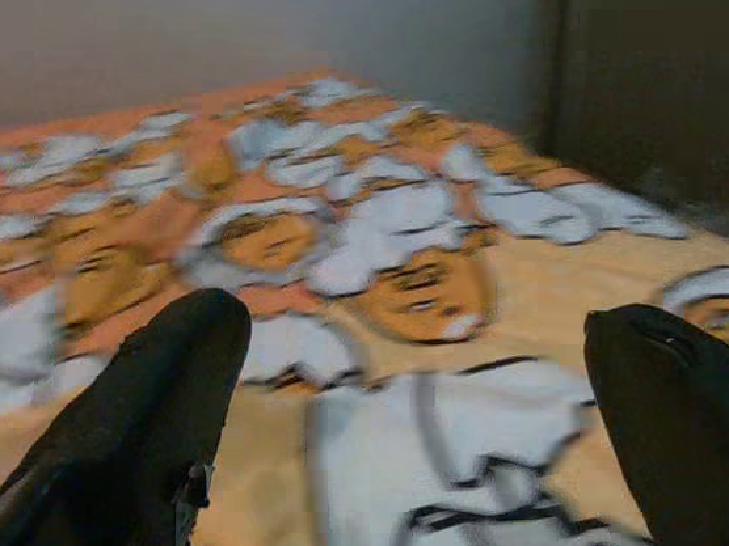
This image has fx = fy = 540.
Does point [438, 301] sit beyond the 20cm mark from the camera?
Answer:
Yes
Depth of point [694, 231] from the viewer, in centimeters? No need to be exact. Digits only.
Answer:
50
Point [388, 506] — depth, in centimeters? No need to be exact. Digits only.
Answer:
28
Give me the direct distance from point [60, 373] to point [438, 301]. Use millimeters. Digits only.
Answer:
296
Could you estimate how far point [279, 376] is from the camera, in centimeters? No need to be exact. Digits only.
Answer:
38
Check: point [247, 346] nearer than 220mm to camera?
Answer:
Yes
